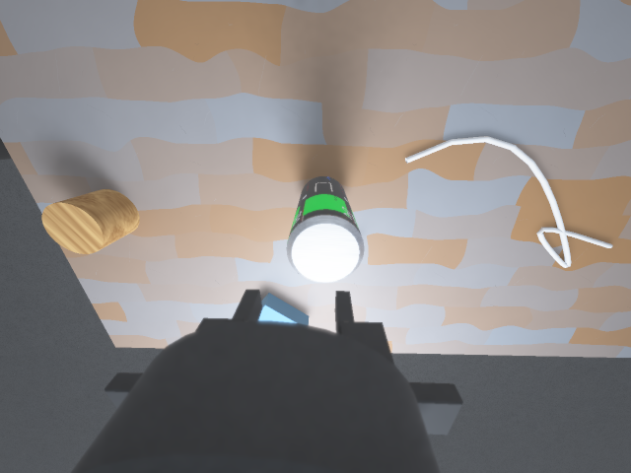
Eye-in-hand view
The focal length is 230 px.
Estimate how far the can at (324, 234) lies from the spot at (137, 11) in the physical scene. Give it in mm.
around 263 millimetres
How far off is the cylinder at (91, 221) from whoever took this picture, in mm?
around 232 millimetres
Guess how far the block at (281, 311) is from the lens. Give it in mm.
around 323 millimetres
Say which is nearer to the lens: the can at (324, 234) or the spot at (0, 6).
the can at (324, 234)
The spot at (214, 125) further away than the spot at (535, 379)? True or false?
false
What's the distance to the spot at (124, 45) from the camera position, in mm?
around 212 millimetres
how far away is the spot at (137, 11) from the camera in this shot
Give it in mm.
around 201 millimetres
